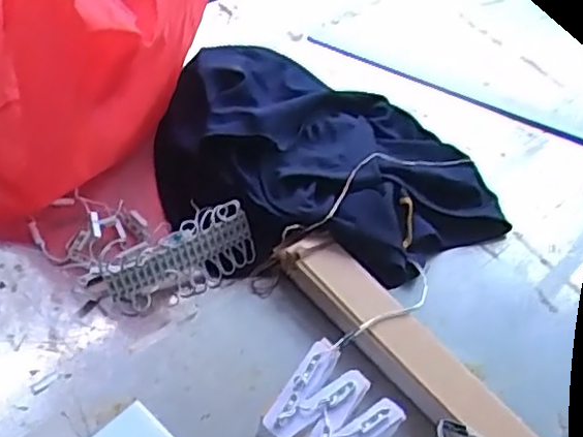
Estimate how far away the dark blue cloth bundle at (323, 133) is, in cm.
67.2
